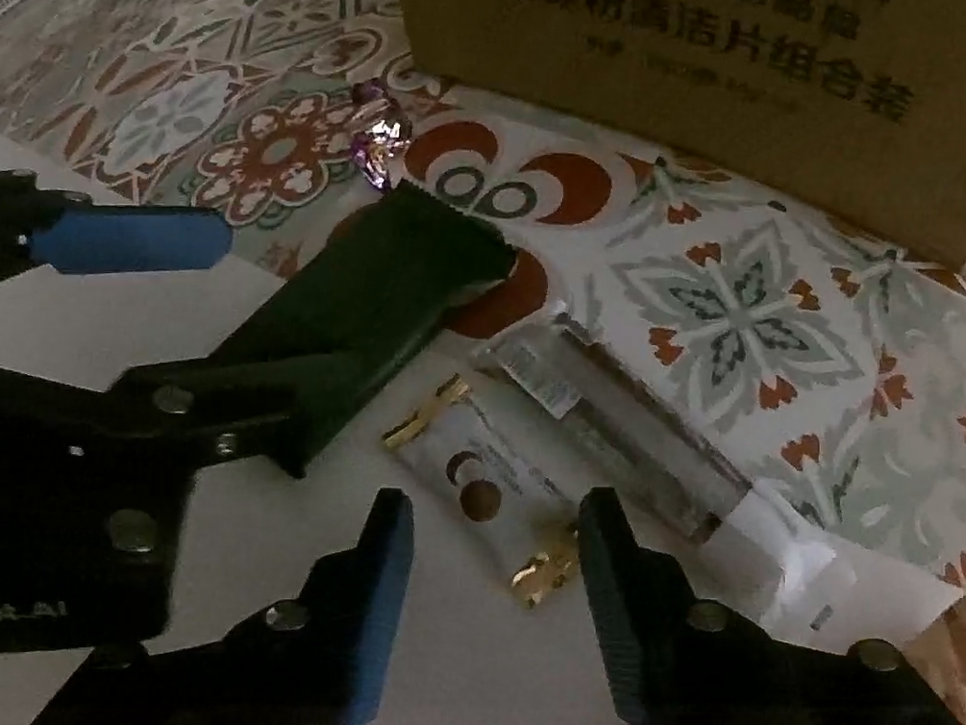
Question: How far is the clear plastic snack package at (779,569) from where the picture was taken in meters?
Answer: 0.108m.

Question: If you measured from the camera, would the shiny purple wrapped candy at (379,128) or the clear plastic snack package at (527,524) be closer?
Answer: The clear plastic snack package.

